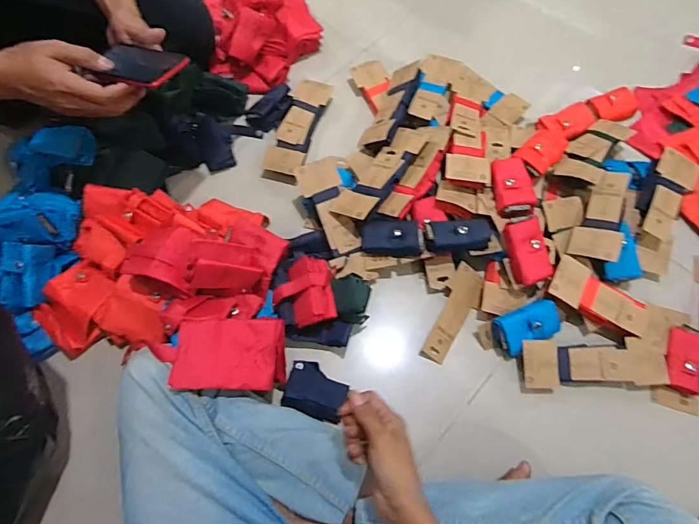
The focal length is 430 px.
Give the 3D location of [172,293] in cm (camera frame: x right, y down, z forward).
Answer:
(-27.3, 4.9, 66.7)

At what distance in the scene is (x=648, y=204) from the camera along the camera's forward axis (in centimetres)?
71.6

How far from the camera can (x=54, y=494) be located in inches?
24.22

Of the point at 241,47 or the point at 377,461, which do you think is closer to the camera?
the point at 377,461

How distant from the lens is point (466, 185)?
73.2cm

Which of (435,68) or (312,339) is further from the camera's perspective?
(435,68)

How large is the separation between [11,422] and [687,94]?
122.8cm

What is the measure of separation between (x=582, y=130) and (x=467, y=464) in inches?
25.17

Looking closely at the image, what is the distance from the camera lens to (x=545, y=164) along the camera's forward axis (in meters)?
0.719

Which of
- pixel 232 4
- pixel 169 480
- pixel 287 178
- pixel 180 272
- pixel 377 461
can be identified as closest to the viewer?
pixel 377 461

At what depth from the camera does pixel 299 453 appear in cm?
56.4

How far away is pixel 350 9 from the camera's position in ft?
3.315

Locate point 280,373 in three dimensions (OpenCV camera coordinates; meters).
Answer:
(-0.100, 0.161, 0.621)

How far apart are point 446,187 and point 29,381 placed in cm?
62.7

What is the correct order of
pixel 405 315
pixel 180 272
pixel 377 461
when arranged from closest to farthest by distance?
pixel 377 461, pixel 180 272, pixel 405 315

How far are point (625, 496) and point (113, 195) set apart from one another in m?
0.807

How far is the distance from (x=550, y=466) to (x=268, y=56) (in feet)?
2.887

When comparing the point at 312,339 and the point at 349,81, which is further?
the point at 349,81

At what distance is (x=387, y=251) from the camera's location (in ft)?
2.266

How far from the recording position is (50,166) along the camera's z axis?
704 mm

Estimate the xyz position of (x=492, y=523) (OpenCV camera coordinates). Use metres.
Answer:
(0.161, 0.294, 0.487)

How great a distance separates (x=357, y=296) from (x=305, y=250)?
0.120 metres

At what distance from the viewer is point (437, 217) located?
0.712m
